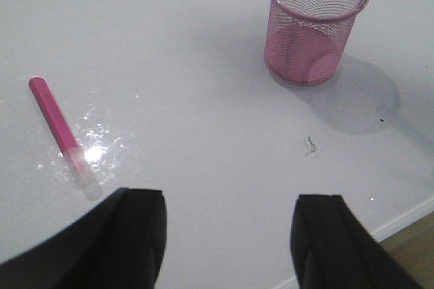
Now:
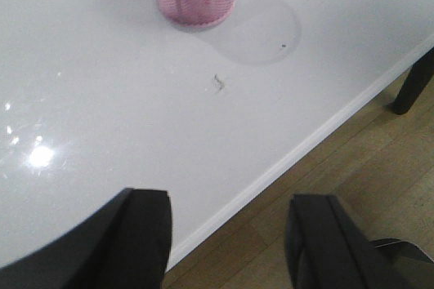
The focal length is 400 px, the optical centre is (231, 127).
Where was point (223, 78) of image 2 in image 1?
[316, 141]
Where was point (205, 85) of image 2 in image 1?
[297, 143]
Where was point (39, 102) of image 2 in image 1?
[142, 128]
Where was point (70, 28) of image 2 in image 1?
[181, 63]
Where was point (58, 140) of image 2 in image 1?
[152, 167]
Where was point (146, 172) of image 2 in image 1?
[227, 218]
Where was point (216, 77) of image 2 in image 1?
[309, 138]
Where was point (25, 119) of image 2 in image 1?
[127, 141]
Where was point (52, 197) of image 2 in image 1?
hidden
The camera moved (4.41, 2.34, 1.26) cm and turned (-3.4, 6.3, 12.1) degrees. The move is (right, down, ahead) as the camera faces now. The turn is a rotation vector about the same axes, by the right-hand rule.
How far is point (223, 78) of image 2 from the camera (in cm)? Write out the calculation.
In image 1: (316, 141)
Lens distortion: small
With the camera's turn undone = (316, 141) rotated by (3.4, -6.3, -12.1) degrees = (270, 104)
Shift in x = 270 − 223 = 47 px
Pixels from centre = 270 − 231 = 39 px
Depth = (focal length × move right − pixels from centre × move ahead) / shift = (400 × 4.41 − 39 × 1.26) / 47 = (1764 − 49.14) / 47 = 1714.86 / 47 = 36.5 cm
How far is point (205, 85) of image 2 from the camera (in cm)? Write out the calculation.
In image 1: (297, 143)
Lens distortion: small
With the camera's turn undone = (297, 143) rotated by (3.4, -6.3, -12.1) degrees = (252, 110)
Shift in x = 252 − 205 = 47 px
Pixels from centre = 252 − 231 = 21 px
Depth = (focal length × move right − pixels from centre × move ahead) / shift = (400 × 4.41 − 21 × 1.26) / 47 = (1764 − 26.46) / 47 = 1737.54 / 47 = 37.0 cm
